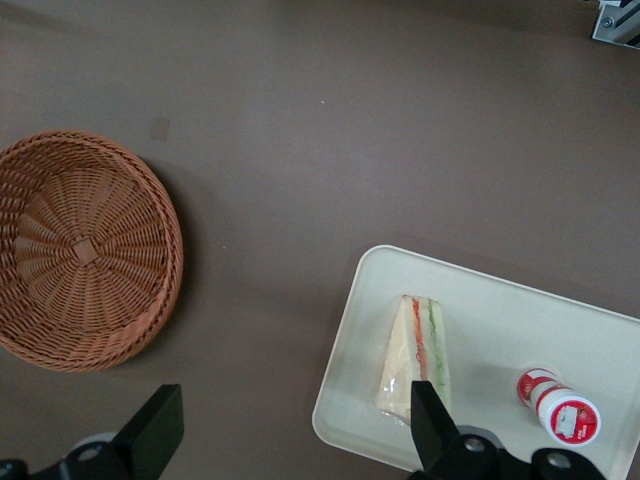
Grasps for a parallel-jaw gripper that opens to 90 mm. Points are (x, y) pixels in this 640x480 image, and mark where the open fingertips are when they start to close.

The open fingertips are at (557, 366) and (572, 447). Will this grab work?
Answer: Yes

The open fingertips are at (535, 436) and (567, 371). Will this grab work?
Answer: Yes

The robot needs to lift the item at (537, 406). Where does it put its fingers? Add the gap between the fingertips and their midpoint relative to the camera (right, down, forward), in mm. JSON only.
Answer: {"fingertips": [[533, 431], [582, 383]], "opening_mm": 74, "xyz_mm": [252, 174, 414]}

